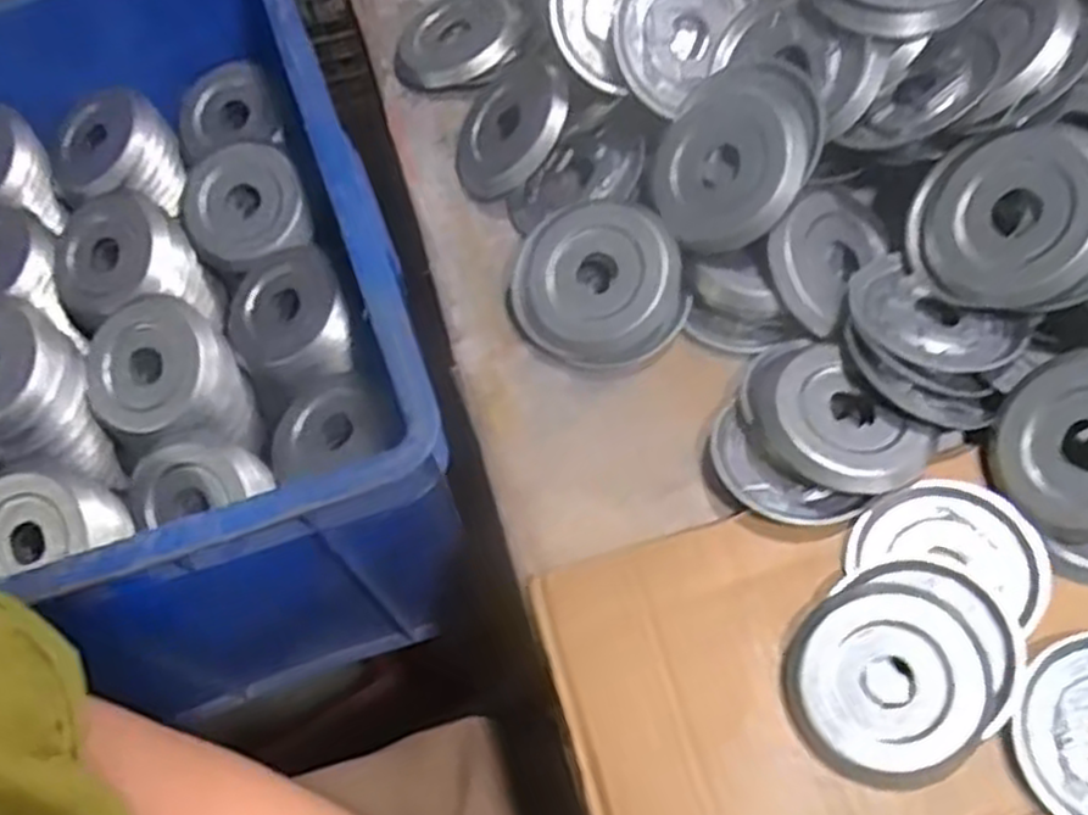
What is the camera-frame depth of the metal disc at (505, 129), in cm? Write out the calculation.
Edge pixels: (563, 75), (461, 186)
Actual span across the line of sight ≈ 8.9 cm
Apparent span = √((563 − 461)² + (186 − 75)²) = 151 px
Focal length ≈ 940 px
Distance from the camera = focal length × actual span / apparent span = 940 × 8.9 / 151 = 55.4 cm
